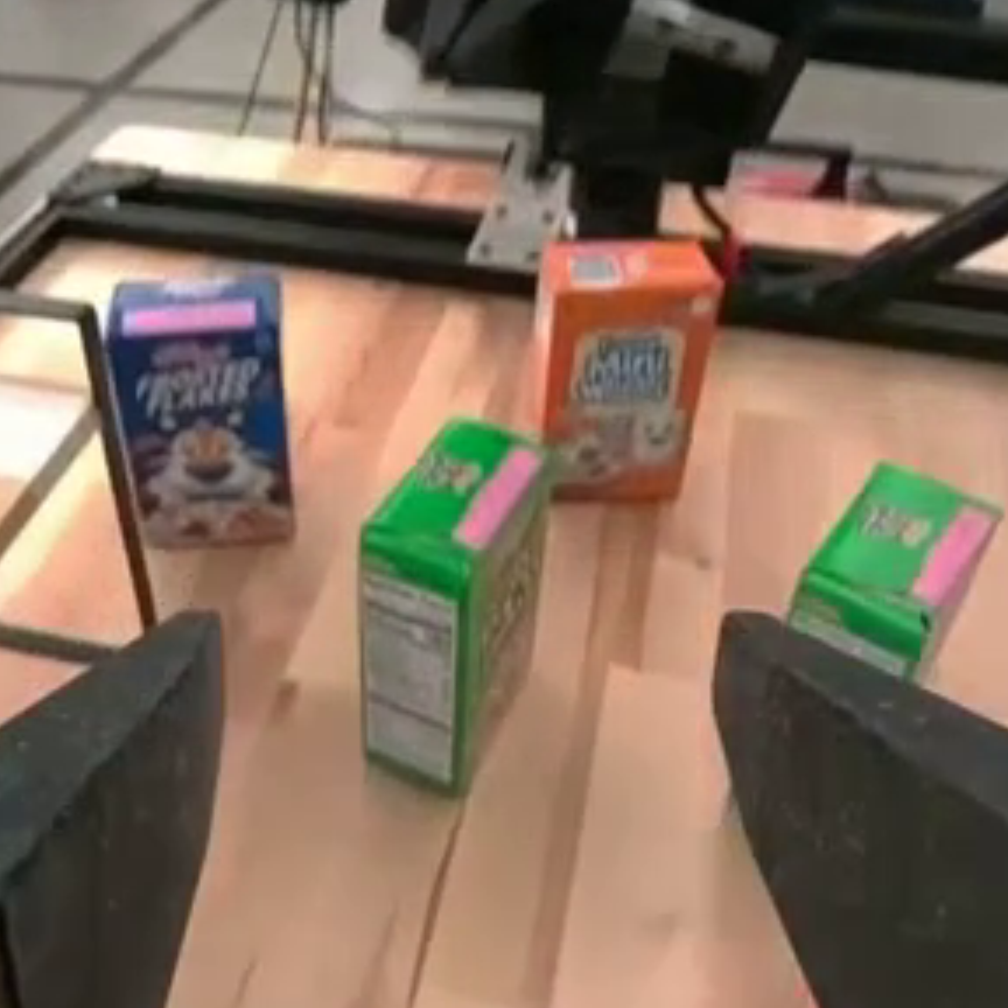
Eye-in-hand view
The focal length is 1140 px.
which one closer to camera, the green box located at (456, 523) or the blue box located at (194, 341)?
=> The green box is closer to the camera.
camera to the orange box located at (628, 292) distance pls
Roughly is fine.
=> The orange box located at (628, 292) sits about 48 cm away.
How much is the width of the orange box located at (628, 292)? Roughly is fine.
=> 8 cm, roughly.
